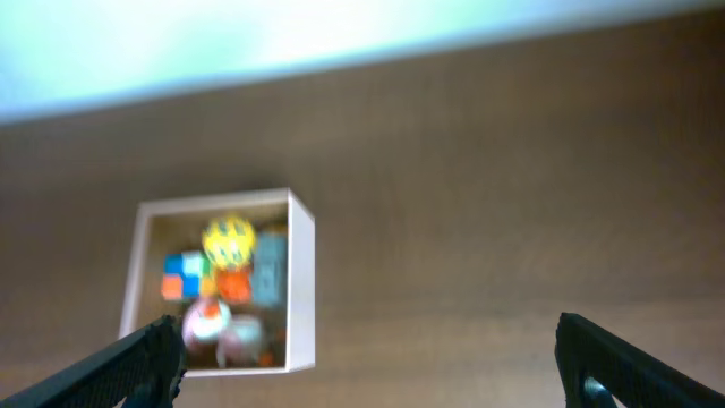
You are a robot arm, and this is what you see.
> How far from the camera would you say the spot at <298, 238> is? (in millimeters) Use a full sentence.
In this image, the depth of the spot at <298, 238> is roughly 423 mm.
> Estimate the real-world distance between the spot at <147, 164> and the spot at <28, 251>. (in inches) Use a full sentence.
The segment joining the spot at <147, 164> and the spot at <28, 251> has a length of 9 in.
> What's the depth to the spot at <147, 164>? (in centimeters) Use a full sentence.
Along the camera's viewing axis, the spot at <147, 164> is 59 cm out.
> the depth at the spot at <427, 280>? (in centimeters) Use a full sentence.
Relative to the camera, the spot at <427, 280> sits at a depth of 46 cm.
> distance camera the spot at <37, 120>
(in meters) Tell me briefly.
The depth of the spot at <37, 120> is 0.66 m.
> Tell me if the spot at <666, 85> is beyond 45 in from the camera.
no
